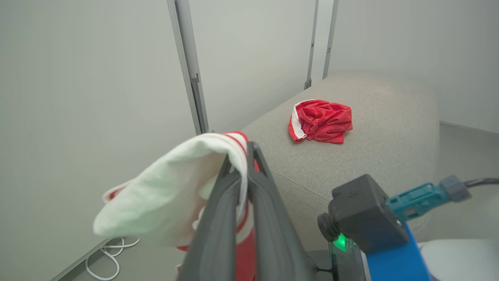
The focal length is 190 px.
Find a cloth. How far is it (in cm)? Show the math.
Position in the image: (321, 118)
Opposite edges: (289, 120), (351, 121)
Size in pixels = √((351 - 289)² + (121 - 120)²) = 62 px
Physical size ≈ 16.9 cm
Depth = focal length × physical size / size in pixels = 190 × 16.9 / 62 = 51.8 cm
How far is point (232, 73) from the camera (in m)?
0.89
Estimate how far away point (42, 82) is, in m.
0.41
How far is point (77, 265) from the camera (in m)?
0.61
